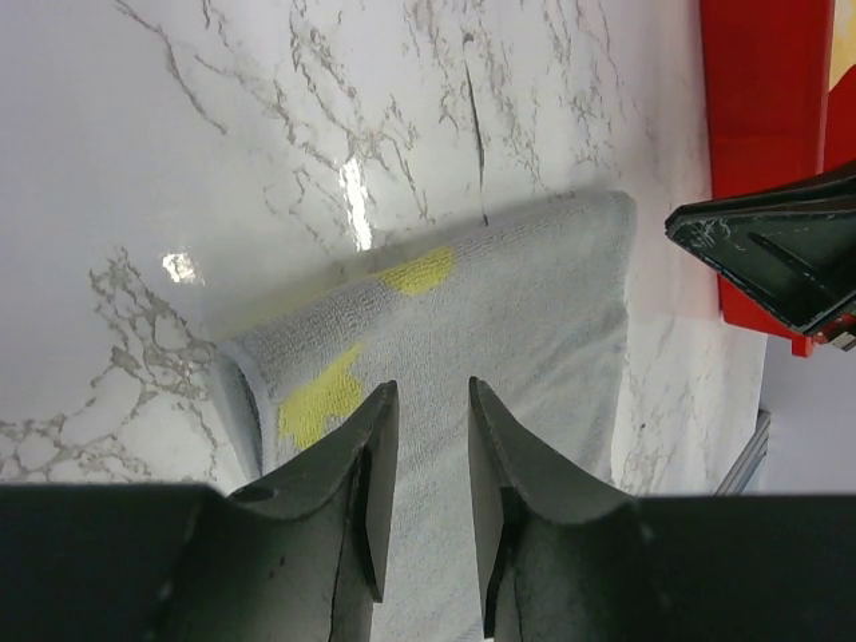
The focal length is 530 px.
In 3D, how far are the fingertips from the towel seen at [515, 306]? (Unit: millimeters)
119 mm.
